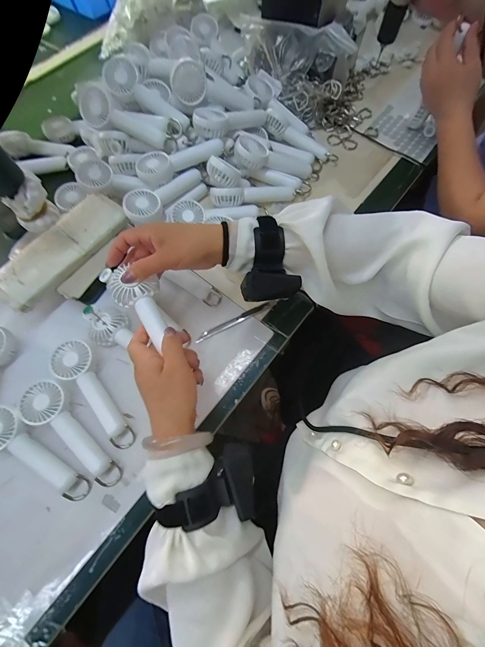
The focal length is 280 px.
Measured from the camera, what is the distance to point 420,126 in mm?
571

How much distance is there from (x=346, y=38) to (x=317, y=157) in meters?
0.188

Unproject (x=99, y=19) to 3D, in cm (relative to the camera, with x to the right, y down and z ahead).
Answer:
(-39.0, -82.5, 75.9)

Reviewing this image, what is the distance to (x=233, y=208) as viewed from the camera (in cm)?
47.4

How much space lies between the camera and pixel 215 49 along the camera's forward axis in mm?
588

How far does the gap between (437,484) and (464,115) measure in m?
0.581

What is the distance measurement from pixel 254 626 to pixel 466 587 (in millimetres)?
195

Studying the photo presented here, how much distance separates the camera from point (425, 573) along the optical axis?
15.1cm

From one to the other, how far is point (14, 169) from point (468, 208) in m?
0.634

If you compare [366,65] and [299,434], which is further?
[366,65]

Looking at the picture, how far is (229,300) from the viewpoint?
451mm

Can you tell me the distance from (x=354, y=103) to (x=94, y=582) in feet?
3.023

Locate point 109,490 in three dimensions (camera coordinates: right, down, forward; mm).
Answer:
(-169, 212, 355)

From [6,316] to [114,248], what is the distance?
10.03 inches

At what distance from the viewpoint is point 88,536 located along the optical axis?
338 millimetres

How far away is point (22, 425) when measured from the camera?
360 millimetres

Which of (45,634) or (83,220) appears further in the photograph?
(83,220)

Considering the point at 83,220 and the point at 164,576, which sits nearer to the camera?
the point at 164,576

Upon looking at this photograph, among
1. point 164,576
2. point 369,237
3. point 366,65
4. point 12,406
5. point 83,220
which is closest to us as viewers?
point 164,576

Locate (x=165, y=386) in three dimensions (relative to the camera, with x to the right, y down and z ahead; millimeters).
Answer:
(-76, 62, 276)

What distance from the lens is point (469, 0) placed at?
1.431 feet

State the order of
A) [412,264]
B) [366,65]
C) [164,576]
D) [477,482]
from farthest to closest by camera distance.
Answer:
[366,65]
[412,264]
[164,576]
[477,482]

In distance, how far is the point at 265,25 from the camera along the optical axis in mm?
551
